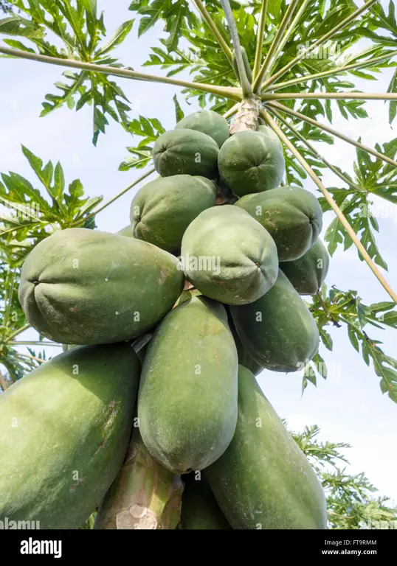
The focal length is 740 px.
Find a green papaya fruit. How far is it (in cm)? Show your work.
Position in the image: (190, 388)
Edge pixels: (181, 473), (198, 296)
Size in pixels = sqrt((198 - 181)^2 + (473 - 296)^2) = 178 px
Actual size: about 23.9 cm
Distance = focal length * actual size / size in pixels = 740 * 23.9 / 178 = 99.4 cm
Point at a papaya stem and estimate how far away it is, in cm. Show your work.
Position in the image: (317, 152)
Edge pixels: (271, 110), (364, 191)
Size in pixels = sqrt((364 - 271)^2 + (191 - 110)^2) = 123 px
Actual size: about 35.0 cm
Distance = focal length * actual size / size in pixels = 740 * 35.0 / 123 = 210.6 cm
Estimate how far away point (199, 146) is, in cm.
138.2
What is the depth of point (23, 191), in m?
1.762
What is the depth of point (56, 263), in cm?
103.1
